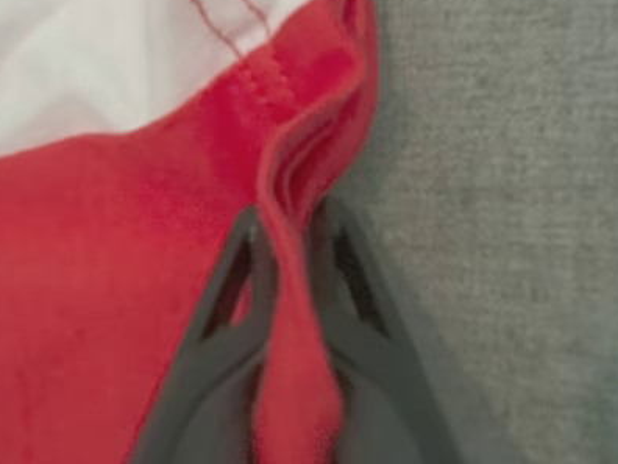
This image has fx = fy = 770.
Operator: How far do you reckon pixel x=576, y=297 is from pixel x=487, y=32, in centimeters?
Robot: 3.3
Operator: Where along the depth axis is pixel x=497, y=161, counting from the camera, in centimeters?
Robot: 9.0
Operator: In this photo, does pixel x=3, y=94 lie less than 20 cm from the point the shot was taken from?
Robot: yep
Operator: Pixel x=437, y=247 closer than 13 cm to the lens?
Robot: yep
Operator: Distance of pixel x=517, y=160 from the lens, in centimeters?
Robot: 8.9
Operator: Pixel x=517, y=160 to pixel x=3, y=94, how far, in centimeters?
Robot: 7.9
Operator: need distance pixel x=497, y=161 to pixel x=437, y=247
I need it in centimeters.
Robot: 1.2
